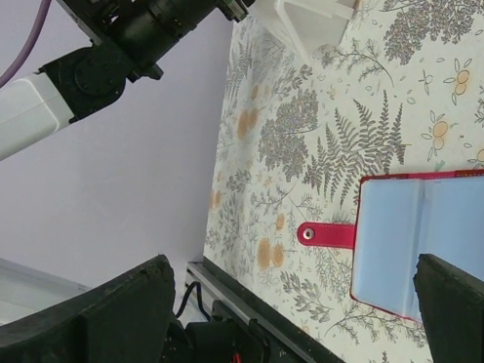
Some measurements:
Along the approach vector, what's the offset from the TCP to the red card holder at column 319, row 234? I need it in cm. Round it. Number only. 14
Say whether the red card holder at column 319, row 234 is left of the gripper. No
